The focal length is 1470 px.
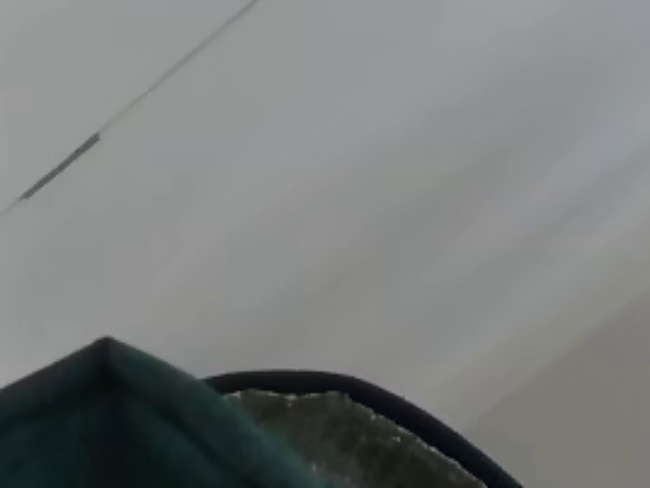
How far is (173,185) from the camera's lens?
73.0 centimetres

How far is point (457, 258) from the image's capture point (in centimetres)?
113.8

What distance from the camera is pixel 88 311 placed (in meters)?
0.787

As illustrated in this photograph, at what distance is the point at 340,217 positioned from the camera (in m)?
0.908

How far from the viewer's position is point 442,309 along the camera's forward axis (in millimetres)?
1230

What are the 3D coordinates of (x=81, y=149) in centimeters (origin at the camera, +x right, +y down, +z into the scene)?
(-10.6, -4.2, 64.4)

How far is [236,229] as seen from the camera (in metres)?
0.821

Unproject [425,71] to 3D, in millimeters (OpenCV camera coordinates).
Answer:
(53, -92, 812)

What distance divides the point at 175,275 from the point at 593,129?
15.46 inches

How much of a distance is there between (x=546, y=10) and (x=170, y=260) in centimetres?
25.3

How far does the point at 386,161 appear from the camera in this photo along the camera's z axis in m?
0.883

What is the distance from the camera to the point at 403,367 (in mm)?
1305

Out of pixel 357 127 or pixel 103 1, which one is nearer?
pixel 103 1

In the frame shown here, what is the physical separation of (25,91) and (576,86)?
19.50 inches

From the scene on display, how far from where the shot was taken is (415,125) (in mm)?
865

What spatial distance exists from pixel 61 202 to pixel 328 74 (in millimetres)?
154

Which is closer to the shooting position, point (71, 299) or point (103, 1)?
point (103, 1)

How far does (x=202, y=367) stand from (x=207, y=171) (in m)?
0.261

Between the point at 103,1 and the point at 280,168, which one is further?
the point at 280,168

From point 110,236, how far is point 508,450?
3.673 feet

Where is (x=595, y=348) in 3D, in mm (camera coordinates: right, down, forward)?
(318, 125, 1775)
